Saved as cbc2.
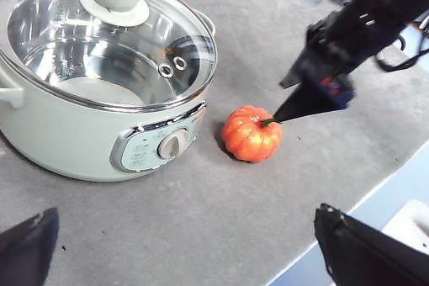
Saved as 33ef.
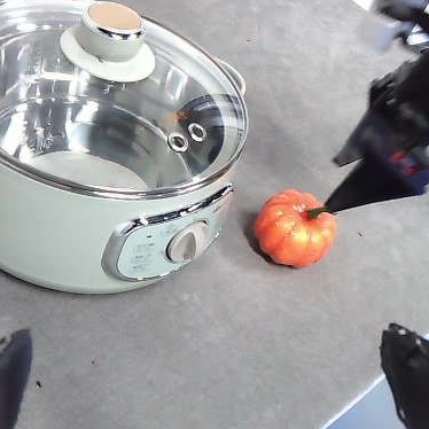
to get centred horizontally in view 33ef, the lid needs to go right.
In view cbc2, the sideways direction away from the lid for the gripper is right.
